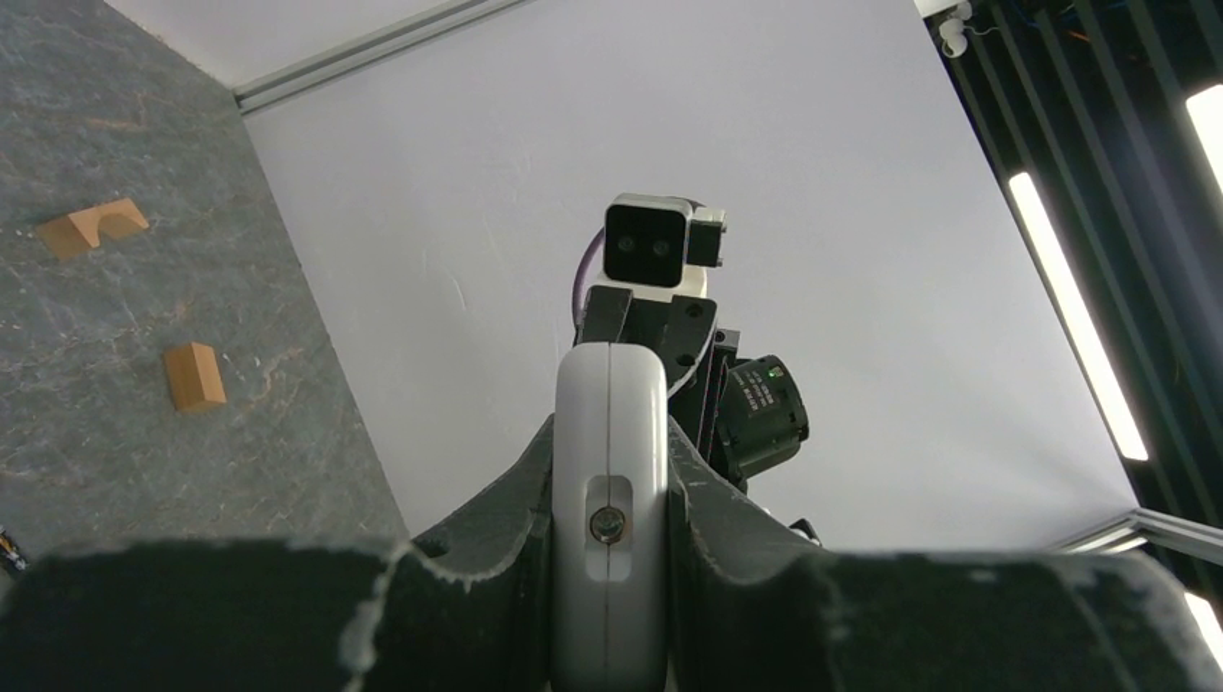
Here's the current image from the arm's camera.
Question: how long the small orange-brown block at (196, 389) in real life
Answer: 5.4 cm

